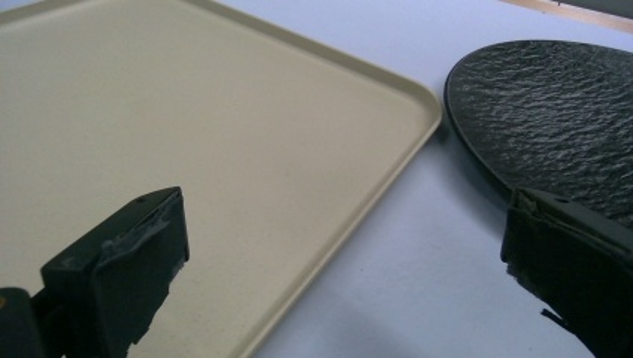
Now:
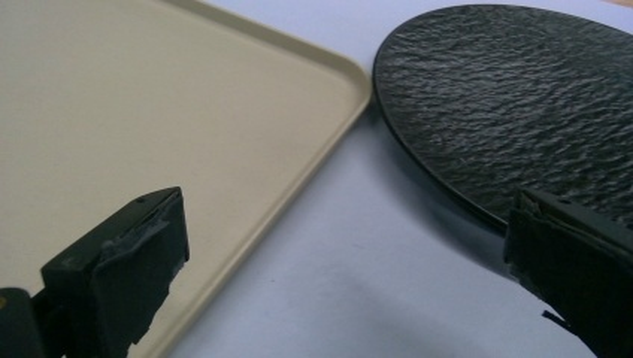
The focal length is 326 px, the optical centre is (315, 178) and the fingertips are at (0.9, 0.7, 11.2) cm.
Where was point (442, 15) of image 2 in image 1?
[504, 48]
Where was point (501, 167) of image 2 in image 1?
[567, 186]
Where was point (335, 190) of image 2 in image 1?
[412, 197]
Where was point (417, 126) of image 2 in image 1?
[487, 144]
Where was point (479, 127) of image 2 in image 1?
[544, 150]
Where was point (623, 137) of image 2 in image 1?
out of view
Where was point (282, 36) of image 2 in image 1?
[357, 61]
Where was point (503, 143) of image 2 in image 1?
[567, 166]
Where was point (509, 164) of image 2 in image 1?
[575, 184]
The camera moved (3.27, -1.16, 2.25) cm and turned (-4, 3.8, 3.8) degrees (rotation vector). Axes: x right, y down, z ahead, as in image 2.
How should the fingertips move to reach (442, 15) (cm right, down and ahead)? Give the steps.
Same point in image 1: (504, 48)
Lens distortion: small
Without the rotation = (504, 48) rotated by (4, -3.8, -3.8) degrees = (472, 14)
Shift in x = 472 - 442 = 30 px
Pixels from centre = 472 - 315 = 157 px
Depth = (focal length * move right - pixels from centre * move ahead) / shift = (326 * 3.27 - 157 * 2.25) / 30 = (1066.02 - 353.25) / 30 = 712.77 / 30 = 23.8 cm
Right of the camera ~ 9.4 cm
Down from the camera ~ -12.0 cm
Offset = (right, down, depth) - fingertips = (9.4, -12.0, 23.8) - (0.9, 0.7, 11.2) = (8.5, -12.7, 12.6) cm
Between the fingers? no
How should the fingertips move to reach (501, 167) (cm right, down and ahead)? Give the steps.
Same point in image 1: (567, 186)
Lens distortion: small
Without the rotation = (567, 186) rotated by (4, -3.8, -3.8) degrees = (534, 148)
Shift in x = 534 - 501 = 33 px
Pixels from centre = 534 - 315 = 219 px
Depth = (focal length * move right - pixels from centre * move ahead) / shift = (326 * 3.27 - 219 * 2.25) / 33 = (1066.02 - 492.75) / 33 = 573.27 / 33 = 17.4 cm
Right of the camera = (x - centre x) * depth / focal length = (501 - 315) * 17.4 / 326 = 9.9 cm
Down from the camera = (y - centre y) * depth / focal length = (167 - 178) * 17.4 / 326 = -0.6 cm
Offset = (right, down, depth) - fingertips = (9.9, -0.6, 17.4) - (0.9, 0.7, 11.2) = (9.0, -1.3, 6.2) cm
Between the fingers? no
